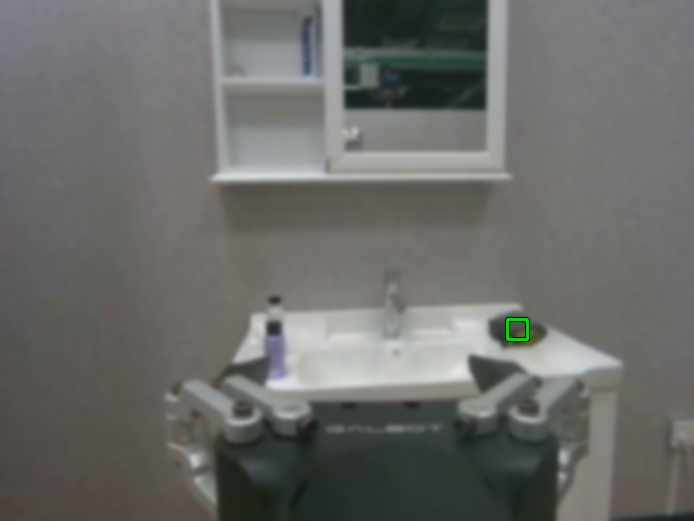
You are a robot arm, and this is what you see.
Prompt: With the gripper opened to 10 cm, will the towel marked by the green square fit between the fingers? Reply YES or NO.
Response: NO

